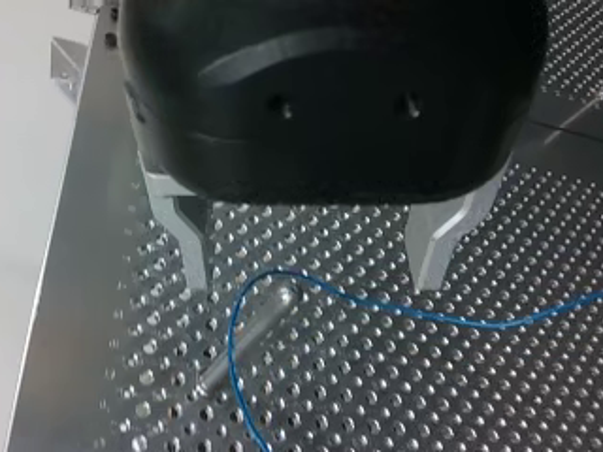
Input: Where along the depth axis is pixel (x=21, y=236), counting from the camera, in cm? Reply in plain English.
Output: Approximately 37.2 centimetres.
Input: Does the gap between the lens and the plain post at pixel (x=247, y=339) exceed 50 centimetres? Write 1 for yes and 0 for no.
Output: 0
Input: Tell me how far into the scene pixel (x=568, y=370) sits, measured from the camera. Report lengths in cm. Reply in plain English.
Output: It's about 49.4 centimetres away.
